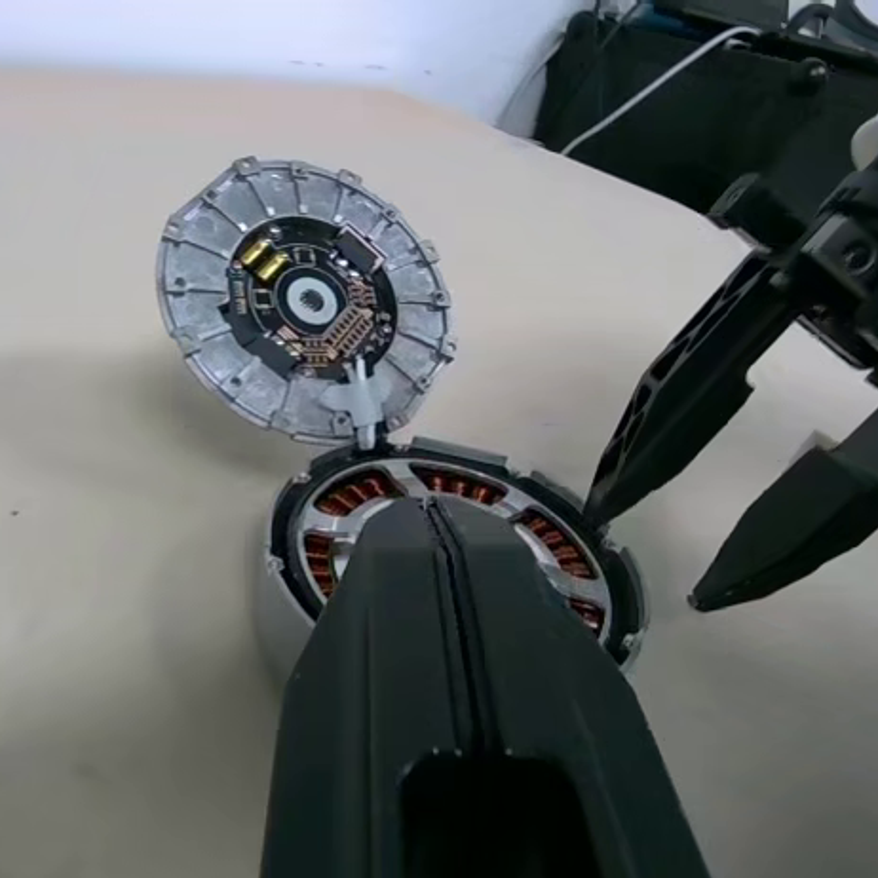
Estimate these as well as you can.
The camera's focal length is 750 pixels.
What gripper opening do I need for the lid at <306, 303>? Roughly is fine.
0.08 meters.
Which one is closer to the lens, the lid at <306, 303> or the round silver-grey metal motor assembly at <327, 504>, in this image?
The round silver-grey metal motor assembly.
